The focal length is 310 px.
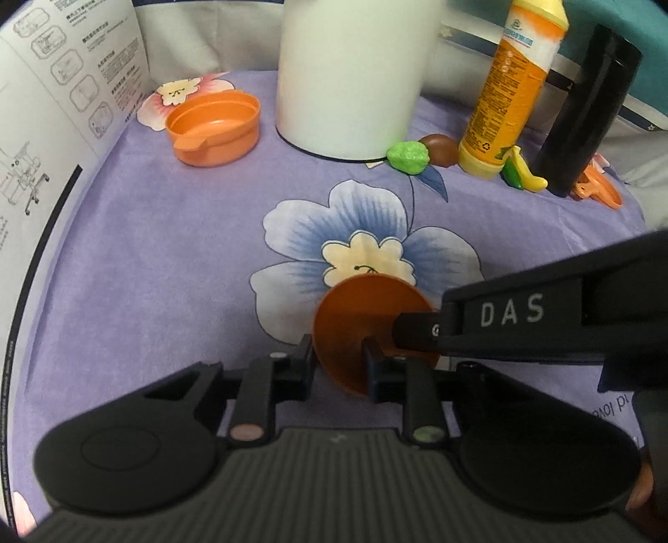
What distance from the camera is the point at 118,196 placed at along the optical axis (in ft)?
0.711

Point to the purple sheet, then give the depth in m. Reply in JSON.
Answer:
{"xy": [167, 259], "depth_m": 0.196}

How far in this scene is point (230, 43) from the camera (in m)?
0.313

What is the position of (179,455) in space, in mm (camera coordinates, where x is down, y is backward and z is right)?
(38, -49, -32)

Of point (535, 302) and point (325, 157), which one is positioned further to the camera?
point (325, 157)

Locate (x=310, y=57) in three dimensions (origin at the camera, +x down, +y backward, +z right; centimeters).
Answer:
(-17.1, -21.1, -2.1)

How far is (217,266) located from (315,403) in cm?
11.0

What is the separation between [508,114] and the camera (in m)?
0.233

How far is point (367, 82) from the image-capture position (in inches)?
8.78

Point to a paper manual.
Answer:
[54,105]

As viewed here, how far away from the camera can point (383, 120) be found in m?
0.257

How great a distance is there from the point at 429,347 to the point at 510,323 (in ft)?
0.150

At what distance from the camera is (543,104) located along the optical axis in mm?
318

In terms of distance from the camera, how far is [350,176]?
0.886 feet

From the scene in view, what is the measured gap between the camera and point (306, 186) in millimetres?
256

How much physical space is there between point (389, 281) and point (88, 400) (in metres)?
0.195

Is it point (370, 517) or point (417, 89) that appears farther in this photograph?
point (417, 89)

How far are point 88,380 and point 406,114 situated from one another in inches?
13.26

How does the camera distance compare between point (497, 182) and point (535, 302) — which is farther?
point (497, 182)

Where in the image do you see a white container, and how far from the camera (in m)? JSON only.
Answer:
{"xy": [351, 75], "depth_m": 0.218}
